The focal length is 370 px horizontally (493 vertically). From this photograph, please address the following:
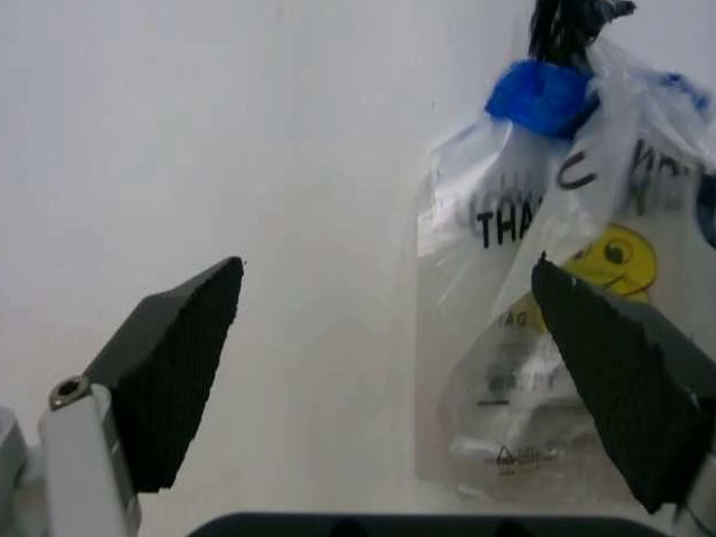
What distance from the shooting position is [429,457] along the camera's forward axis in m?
0.429

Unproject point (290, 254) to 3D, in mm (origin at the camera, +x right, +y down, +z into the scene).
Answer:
(-77, -12, 419)

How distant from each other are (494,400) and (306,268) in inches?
9.67

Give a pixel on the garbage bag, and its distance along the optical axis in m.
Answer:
(527, 338), 0.426 m

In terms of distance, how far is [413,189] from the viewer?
0.424 meters

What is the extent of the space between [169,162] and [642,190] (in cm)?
49.7

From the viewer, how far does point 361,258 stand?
0.429 m

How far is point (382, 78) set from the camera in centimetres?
40.1

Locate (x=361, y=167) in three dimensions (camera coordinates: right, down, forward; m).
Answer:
(0.004, -0.085, 0.414)

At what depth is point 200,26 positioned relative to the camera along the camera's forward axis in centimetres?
37.2

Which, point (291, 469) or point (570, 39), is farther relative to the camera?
point (291, 469)

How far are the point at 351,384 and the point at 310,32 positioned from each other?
0.302 meters

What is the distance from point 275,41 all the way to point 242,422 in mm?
326

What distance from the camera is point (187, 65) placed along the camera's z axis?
37.6 centimetres

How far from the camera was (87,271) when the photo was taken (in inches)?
15.58

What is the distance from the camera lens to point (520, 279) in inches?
16.33
